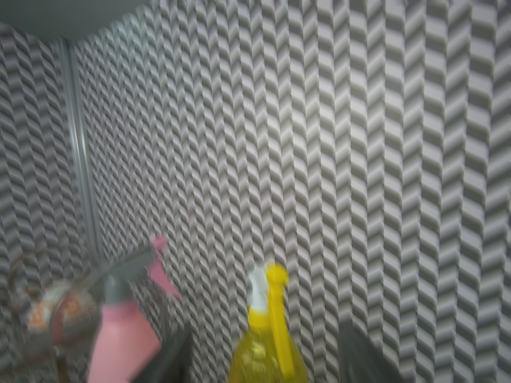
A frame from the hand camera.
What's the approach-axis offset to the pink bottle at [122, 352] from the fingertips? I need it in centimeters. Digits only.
6.9
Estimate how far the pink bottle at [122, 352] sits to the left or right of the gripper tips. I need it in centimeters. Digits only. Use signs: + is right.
-12.6
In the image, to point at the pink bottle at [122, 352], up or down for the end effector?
down
